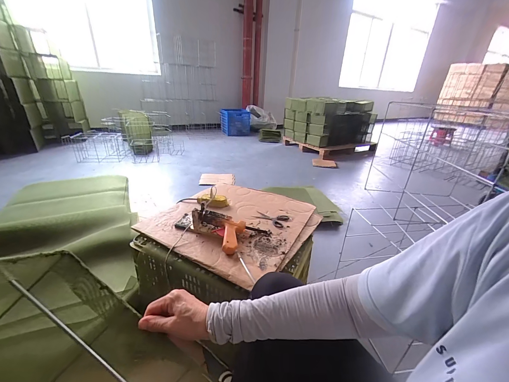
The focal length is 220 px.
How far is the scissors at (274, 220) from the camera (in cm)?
90.8
